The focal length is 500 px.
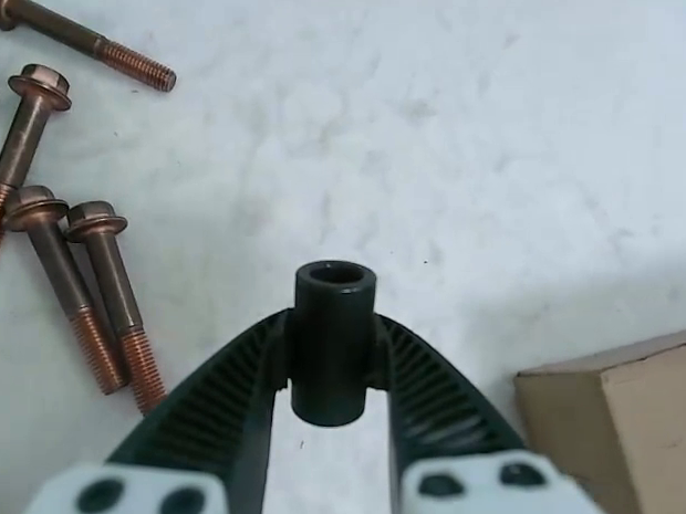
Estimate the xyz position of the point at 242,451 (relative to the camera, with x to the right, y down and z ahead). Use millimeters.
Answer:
(-17, 34, 87)

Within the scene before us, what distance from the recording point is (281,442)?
0.578ft

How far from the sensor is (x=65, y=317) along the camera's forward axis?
17.9cm

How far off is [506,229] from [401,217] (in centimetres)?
4.6

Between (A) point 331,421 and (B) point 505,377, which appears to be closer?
(A) point 331,421

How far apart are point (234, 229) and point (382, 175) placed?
0.065 m

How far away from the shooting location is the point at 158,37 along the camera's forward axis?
212mm

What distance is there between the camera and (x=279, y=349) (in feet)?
0.392

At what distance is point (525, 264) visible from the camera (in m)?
0.208

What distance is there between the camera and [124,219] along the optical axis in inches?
6.93

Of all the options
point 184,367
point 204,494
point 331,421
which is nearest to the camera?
point 204,494

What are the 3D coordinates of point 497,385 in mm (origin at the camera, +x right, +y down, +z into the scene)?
(60, 50, 194)

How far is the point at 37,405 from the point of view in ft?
0.560

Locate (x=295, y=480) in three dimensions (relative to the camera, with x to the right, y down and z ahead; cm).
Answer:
(-1.6, 7.7, 17.4)

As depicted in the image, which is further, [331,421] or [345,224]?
[345,224]

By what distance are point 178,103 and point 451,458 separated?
7.02 inches

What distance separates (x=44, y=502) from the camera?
7.2 cm

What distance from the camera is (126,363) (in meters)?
0.172

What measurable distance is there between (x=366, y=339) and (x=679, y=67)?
237 mm

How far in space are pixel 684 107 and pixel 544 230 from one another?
0.106m

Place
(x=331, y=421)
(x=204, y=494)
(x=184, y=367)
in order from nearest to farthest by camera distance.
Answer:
1. (x=204, y=494)
2. (x=331, y=421)
3. (x=184, y=367)

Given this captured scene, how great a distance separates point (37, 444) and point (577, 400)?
0.178 meters

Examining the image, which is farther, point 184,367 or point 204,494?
point 184,367
